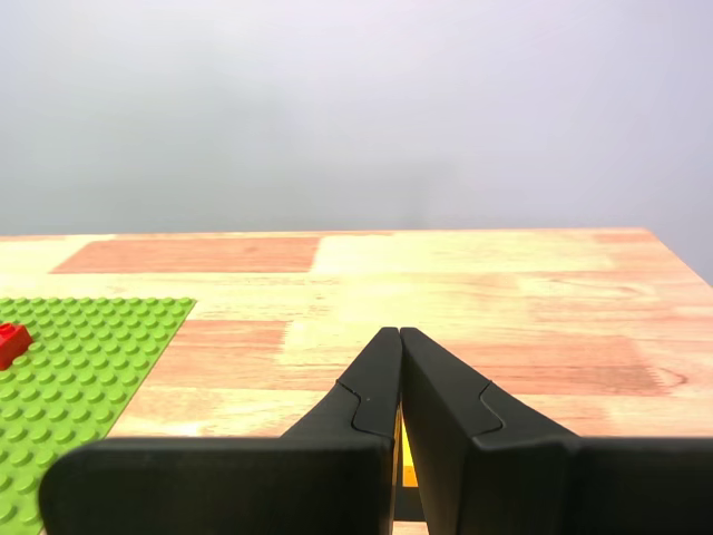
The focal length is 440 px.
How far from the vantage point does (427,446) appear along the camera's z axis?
79mm

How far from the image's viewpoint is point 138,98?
37.75 inches

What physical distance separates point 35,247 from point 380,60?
2.244 feet

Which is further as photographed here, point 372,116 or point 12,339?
point 372,116

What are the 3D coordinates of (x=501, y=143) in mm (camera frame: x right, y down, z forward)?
(296, -267, 941)

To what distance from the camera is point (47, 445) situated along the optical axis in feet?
0.897

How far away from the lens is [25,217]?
1128mm

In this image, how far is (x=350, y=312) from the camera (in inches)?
14.90

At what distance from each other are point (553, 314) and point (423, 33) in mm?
697

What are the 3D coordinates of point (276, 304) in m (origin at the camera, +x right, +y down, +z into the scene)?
(-0.078, 0.034, 0.394)

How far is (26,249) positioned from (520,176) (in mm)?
896

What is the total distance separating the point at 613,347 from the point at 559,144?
28.48 inches

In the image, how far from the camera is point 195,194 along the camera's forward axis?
106.0cm

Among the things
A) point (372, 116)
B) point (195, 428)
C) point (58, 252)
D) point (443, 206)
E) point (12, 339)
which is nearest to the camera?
point (195, 428)

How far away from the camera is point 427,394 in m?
0.077

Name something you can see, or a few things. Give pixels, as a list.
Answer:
- brick (407, 457)

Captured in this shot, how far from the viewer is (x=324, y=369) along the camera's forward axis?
32.1 cm

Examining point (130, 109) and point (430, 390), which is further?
point (130, 109)
